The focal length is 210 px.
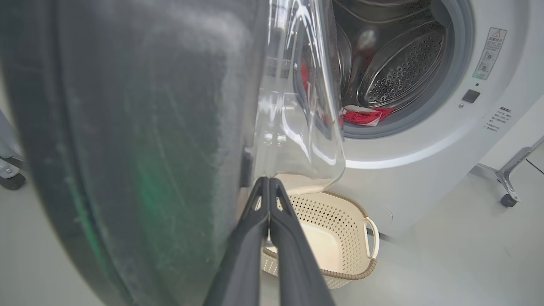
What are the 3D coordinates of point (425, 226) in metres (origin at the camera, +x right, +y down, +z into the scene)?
(0.525, 0.226, 0.693)

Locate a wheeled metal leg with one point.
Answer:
(508, 187)

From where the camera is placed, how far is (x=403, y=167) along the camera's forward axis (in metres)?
0.424

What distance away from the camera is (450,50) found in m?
0.303

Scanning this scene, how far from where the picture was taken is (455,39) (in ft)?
0.956

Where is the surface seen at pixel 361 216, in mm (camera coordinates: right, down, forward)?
(201, 125, 466)

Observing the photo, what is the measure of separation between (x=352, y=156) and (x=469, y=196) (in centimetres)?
79.7

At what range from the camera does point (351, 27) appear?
59.5cm

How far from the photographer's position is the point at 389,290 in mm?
511

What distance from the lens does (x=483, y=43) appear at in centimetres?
27.8

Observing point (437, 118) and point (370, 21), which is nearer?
point (437, 118)

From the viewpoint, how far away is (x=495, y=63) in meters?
0.284

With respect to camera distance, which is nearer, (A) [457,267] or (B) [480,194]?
(A) [457,267]

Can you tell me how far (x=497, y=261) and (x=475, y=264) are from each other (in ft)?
0.428

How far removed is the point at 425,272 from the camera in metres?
0.571

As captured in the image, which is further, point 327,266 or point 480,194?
point 480,194

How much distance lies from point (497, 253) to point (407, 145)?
70.5cm

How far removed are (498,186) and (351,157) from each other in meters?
1.016
